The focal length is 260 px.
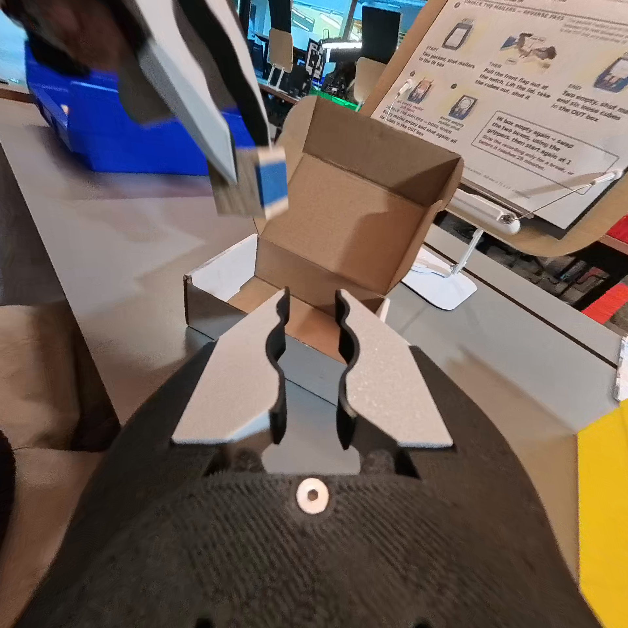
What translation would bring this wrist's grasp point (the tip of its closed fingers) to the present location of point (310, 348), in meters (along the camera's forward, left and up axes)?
(0.035, 0.002, -0.039)

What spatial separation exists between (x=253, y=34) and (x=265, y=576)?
6.20 m

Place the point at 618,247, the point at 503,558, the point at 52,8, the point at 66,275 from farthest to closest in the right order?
the point at 618,247 → the point at 66,275 → the point at 52,8 → the point at 503,558

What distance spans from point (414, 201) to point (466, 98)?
6.67 inches

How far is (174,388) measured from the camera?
76mm

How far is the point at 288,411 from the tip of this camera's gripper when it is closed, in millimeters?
106

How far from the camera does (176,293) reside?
0.846ft

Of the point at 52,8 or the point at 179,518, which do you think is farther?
the point at 52,8

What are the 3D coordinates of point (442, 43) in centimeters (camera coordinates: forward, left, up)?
(33.4, -16.3, 34.3)

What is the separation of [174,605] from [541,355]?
0.49 meters

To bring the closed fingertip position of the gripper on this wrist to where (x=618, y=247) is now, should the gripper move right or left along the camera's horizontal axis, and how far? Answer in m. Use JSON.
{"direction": "right", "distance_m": 1.393}

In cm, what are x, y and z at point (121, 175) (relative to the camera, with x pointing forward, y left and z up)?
(39.1, 28.6, 20.5)

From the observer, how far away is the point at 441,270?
1.545ft

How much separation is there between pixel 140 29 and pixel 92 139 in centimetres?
33.1

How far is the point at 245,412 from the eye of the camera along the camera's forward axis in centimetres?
6.9

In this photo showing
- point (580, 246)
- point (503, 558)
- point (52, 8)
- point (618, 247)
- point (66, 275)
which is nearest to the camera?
point (503, 558)

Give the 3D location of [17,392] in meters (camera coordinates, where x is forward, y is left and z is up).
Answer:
(0.230, 0.260, -0.069)

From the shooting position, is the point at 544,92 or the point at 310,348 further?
the point at 544,92

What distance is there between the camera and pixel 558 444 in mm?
263

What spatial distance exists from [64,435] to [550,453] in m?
0.45

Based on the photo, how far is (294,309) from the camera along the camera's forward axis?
0.29m

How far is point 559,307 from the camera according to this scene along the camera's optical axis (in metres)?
0.53

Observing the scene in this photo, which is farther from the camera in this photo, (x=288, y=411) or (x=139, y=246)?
(x=139, y=246)

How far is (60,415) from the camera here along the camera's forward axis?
0.791 ft

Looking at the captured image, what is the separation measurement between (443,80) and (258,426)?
45.0 centimetres

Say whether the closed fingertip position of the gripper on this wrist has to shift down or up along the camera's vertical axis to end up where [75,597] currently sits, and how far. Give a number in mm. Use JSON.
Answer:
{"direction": "down", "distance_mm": 56}

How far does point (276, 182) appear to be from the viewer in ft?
0.59
